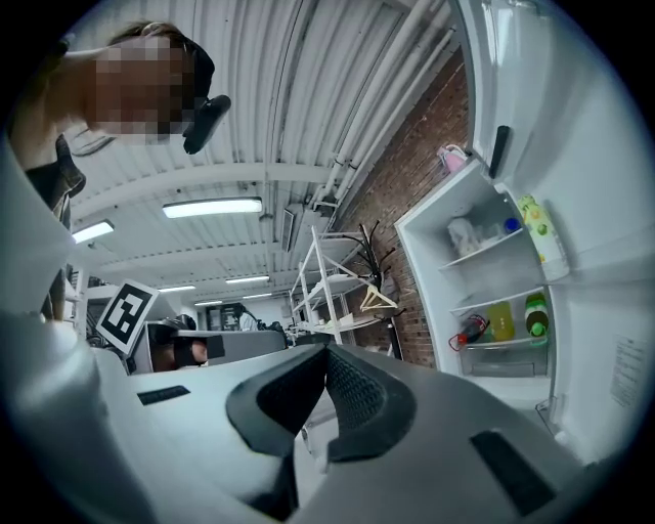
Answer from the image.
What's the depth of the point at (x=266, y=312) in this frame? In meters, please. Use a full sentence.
The distance from the camera to the point at (x=266, y=312) is 4.105 m.

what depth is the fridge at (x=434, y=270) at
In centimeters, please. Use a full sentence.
Along the camera's viewing axis, the fridge at (x=434, y=270) is 64.1 cm out.

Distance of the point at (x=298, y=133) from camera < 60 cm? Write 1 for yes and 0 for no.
0

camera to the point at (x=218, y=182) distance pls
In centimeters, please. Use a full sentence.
The distance from the camera to the point at (x=218, y=182) is 165.5 cm.

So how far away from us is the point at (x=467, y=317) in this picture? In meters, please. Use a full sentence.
Seen from the camera, the point at (x=467, y=317) lies at a depth of 0.599 m.

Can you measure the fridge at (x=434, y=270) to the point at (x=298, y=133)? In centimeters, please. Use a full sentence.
The distance separating the fridge at (x=434, y=270) and the point at (x=298, y=133) is roughly 182.1 cm.

